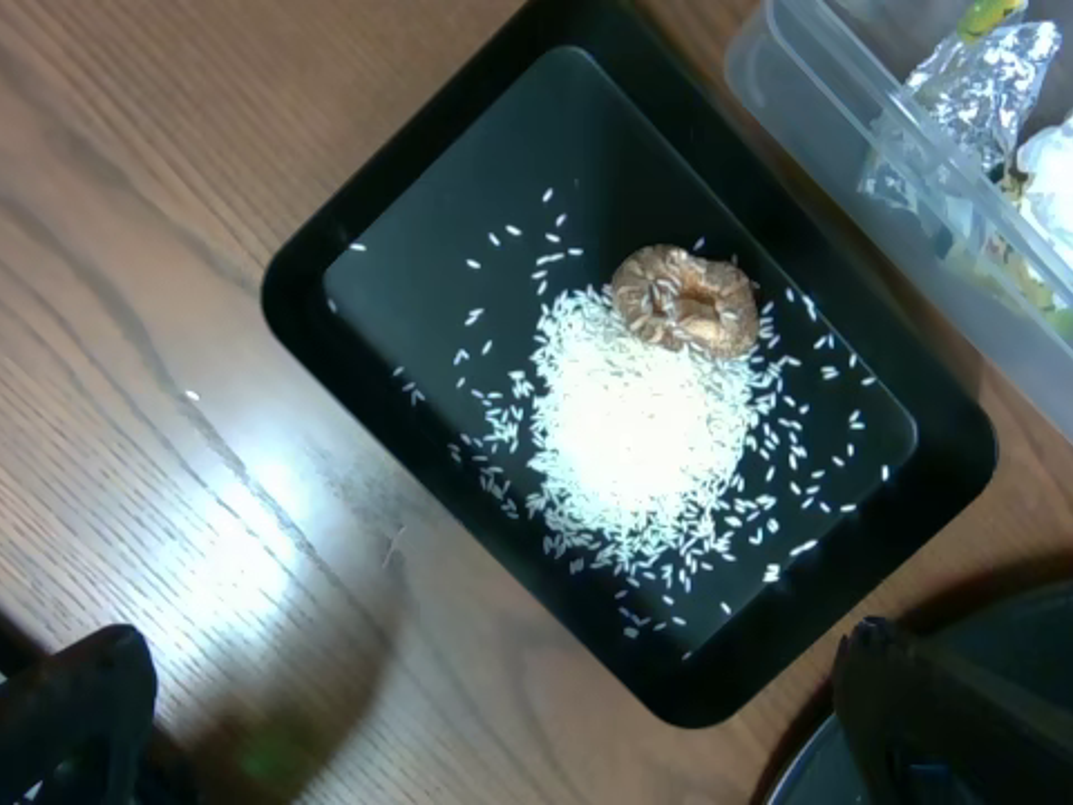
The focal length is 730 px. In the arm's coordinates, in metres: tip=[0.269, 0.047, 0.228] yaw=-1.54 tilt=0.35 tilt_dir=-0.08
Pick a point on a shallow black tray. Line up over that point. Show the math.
Shallow black tray: at (314, 291)
Going straight down, the gripper lands at: (472, 422)
Offset right in the image ≈ -0.070 m
Offset up in the image ≈ 0.057 m
Image right, in the arm's axes = (cos(yaw), sin(yaw)) = (cos(-1.54), sin(-1.54)) = (0.031, -1.000)
Image up, in the arm's axes = (-sin(yaw), cos(yaw)) = (1.000, 0.031)
Move = offset right × image right + offset up × image up = -0.070 × (0.031, -1.000) + 0.057 × (1.000, 0.031) = (0.055, 0.072) m
Goal = tip + move = (0.269, 0.047) + (0.055, 0.072) = (0.324, 0.119) m
Distance to move = √(0.055² + 0.072²) = 0.091 m
Lined up to begin with (within 0.02 m)? 0.091 ≥ 0.02, so no
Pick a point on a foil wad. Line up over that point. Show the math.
Foil wad: at (975, 81)
Going straight down, the gripper lands at: (472, 422)
Offset right in the image ≈ 0.204 m
Offset up in the image ≈ 0.147 m
Image right, in the arm's axes = (cos(yaw), sin(yaw)) = (cos(-1.54), sin(-1.54)) = (0.031, -1.000)
Image up, in the arm's axes = (-sin(yaw), cos(yaw)) = (1.000, 0.031)
Move = offset right × image right + offset up × image up = 0.204 × (0.031, -1.000) + 0.147 × (1.000, 0.031) = (0.153, -0.199) m
Goal = tip + move = (0.269, 0.047) + (0.153, -0.199) = (0.422, -0.152) m
Distance to move = √(0.153² + (-0.199)²) = 0.251 m
Lined up to begin with (within 0.02 m)? 0.251 ≥ 0.02, so no
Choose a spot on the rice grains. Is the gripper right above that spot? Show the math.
Rice grains: at (638, 425)
Going straight down, the gripper lands at: (472, 422)
Offset right in the image ≈ 0.075 m
Offset up in the image ≈ 0.000 m
Image right, in the arm's axes = (cos(yaw), sin(yaw)) = (cos(-1.54), sin(-1.54)) = (0.031, -1.000)
Image up, in the arm's axes = (-sin(yaw), cos(yaw)) = (1.000, 0.031)
Move = offset right × image right + offset up × image up = 0.075 × (0.031, -1.000) + 0.000 × (1.000, 0.031) = (0.002, -0.075) m
Goal = tip + move = (0.269, 0.047) + (0.002, -0.075) = (0.271, -0.028) m
Distance to move = √(0.002² + (-0.075)²) = 0.075 m
Lined up (within 0.02 m)? 0.075 ≥ 0.02, so no
